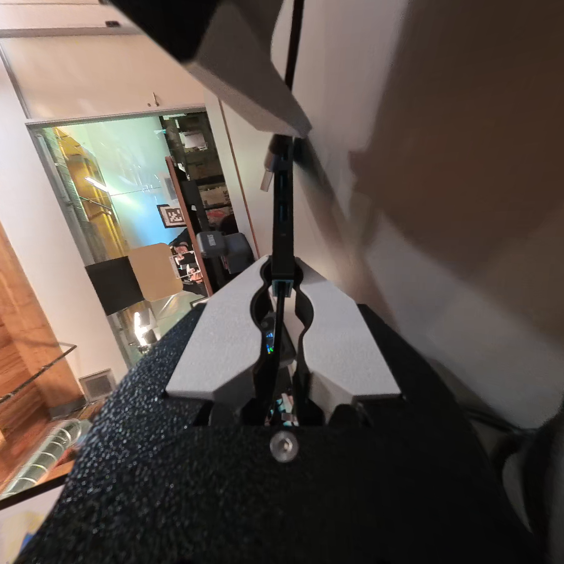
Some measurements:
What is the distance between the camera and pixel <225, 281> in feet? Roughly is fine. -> approx. 5ft
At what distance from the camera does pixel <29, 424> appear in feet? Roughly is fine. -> approx. 10ft
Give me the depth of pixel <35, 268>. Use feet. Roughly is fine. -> approx. 10ft
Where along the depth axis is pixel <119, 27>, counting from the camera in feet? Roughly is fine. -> approx. 10ft
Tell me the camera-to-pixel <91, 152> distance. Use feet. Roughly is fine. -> approx. 10ft
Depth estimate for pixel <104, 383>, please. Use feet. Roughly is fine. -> approx. 11ft
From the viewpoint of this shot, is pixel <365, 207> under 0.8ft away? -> yep
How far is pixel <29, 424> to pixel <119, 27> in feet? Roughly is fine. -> approx. 16ft
